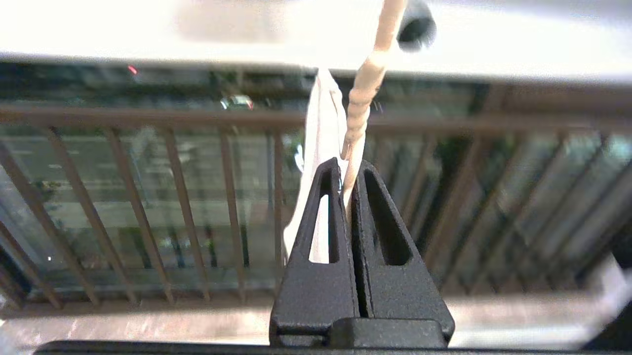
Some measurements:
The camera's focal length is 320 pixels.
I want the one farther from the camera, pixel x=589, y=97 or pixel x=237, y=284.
pixel x=237, y=284
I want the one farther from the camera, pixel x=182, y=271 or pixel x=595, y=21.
pixel x=182, y=271
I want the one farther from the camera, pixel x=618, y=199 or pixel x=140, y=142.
pixel x=618, y=199
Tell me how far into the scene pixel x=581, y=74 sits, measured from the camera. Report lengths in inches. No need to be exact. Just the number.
31
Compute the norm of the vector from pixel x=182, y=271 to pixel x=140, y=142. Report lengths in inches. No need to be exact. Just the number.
21
